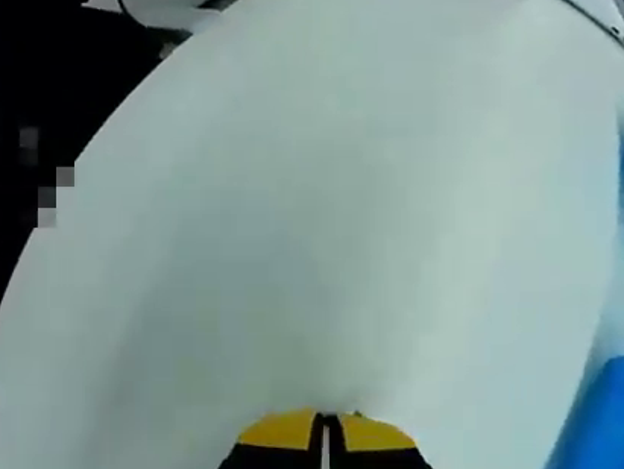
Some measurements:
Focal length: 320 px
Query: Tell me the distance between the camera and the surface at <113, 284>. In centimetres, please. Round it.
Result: 14
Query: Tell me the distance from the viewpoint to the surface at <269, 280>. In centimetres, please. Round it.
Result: 14
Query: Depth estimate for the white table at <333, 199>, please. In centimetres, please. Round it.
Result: 15
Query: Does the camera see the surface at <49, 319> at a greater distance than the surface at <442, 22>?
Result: nope
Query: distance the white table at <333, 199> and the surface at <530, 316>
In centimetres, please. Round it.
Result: 11
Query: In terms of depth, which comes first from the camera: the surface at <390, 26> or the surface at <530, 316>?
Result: surface at <530, 316>
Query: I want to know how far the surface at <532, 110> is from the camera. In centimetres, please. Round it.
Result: 17
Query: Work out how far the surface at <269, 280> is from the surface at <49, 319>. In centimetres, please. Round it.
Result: 13
